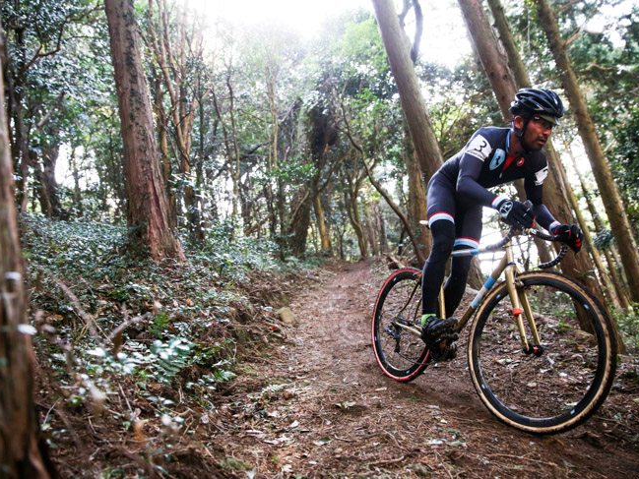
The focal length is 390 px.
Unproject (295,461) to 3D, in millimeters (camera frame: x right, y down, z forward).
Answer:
(-133, 1270, 2205)

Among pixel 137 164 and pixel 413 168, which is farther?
pixel 413 168

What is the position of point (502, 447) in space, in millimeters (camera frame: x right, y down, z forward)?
(1068, 1209, 2209)

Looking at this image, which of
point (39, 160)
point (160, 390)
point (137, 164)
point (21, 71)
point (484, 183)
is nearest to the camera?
point (160, 390)

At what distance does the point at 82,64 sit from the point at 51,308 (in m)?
9.10

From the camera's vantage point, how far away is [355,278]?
39.5ft

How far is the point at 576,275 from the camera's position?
4.70 metres

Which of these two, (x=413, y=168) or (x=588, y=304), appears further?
(x=413, y=168)

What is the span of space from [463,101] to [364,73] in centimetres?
402

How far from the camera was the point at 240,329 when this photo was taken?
14.7ft

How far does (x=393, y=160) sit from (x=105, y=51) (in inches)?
469

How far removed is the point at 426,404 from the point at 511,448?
0.76 metres

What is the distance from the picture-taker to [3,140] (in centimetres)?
108

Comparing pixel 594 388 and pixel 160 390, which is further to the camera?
pixel 160 390

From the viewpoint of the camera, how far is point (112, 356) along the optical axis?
5.76 feet

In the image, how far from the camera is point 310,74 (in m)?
16.3

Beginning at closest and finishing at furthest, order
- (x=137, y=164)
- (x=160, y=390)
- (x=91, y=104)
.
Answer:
(x=160, y=390)
(x=137, y=164)
(x=91, y=104)

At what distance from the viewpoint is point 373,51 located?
15.1m

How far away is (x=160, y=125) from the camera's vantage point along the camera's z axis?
10053 mm

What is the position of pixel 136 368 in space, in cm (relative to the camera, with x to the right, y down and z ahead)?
(-124, 88, 267)

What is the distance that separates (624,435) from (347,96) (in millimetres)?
15231

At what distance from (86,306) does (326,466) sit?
2.70 meters

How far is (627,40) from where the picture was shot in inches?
451
